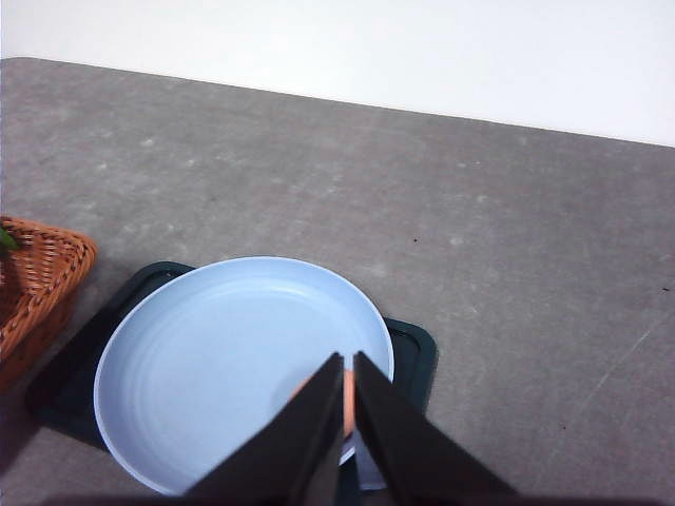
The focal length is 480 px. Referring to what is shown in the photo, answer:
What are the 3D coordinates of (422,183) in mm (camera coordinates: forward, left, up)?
(558, -89, 79)

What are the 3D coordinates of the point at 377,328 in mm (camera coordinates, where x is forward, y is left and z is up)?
(356, -23, -57)

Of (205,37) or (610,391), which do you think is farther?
(205,37)

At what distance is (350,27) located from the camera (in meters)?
0.656

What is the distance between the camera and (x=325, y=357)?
361 millimetres

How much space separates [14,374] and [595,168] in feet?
2.045

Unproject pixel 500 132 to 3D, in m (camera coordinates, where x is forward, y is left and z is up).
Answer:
(0.655, -0.210, 0.164)

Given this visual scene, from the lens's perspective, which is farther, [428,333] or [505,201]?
[505,201]

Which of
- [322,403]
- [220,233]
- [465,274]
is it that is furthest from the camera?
[220,233]

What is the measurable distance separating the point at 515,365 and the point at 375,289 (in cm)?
13.0

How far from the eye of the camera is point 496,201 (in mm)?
531

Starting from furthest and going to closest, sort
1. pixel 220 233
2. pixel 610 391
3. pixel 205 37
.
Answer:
pixel 205 37 → pixel 220 233 → pixel 610 391

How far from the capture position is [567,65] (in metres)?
0.604

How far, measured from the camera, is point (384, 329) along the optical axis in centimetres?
35.0

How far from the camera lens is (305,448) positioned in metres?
0.077

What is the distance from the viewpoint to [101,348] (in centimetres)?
37.0

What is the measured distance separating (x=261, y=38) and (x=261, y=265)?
0.448 metres

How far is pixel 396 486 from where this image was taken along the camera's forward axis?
69 millimetres

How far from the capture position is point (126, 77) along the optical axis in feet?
2.584

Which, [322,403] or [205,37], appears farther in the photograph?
[205,37]

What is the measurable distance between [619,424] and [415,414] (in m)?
0.311

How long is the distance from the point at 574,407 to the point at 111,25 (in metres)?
0.836

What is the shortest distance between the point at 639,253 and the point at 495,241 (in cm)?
13.7
